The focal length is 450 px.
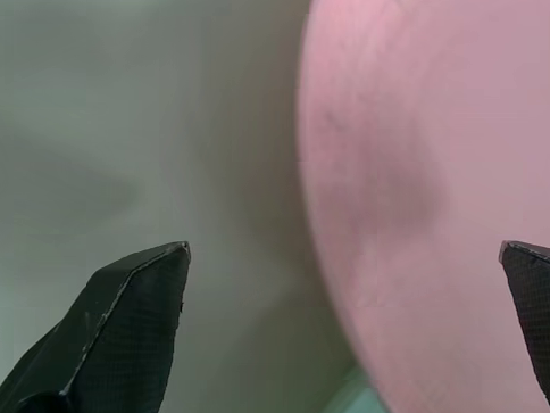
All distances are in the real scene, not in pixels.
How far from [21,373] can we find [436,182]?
10.9cm

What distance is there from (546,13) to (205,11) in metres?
0.114

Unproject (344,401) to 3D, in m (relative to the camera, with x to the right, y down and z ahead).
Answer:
(0.019, 0.052, 0.116)

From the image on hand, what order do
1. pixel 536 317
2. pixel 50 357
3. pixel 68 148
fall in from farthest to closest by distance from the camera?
1. pixel 68 148
2. pixel 536 317
3. pixel 50 357

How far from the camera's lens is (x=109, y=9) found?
0.364 ft

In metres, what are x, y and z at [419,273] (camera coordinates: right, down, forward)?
(0.041, 0.019, 0.123)

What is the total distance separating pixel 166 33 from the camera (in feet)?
0.375

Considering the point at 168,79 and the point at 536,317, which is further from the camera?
the point at 168,79

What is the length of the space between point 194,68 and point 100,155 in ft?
0.104

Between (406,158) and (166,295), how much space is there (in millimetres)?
76

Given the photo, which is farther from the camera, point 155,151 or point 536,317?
point 155,151

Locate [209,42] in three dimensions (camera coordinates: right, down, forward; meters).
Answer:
(-0.016, -0.042, 0.116)

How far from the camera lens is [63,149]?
109 millimetres

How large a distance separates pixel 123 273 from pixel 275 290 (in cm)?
4.8

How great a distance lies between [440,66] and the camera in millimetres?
132

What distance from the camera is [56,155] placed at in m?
0.109

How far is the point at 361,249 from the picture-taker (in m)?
0.120

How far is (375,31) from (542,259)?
0.254 feet

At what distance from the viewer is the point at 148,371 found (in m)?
0.079

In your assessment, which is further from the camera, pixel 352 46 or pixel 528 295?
pixel 352 46

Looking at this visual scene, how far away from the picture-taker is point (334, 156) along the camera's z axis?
120 millimetres

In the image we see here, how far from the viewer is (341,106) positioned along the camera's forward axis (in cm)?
12.1

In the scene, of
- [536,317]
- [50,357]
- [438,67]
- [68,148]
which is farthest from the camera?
[438,67]
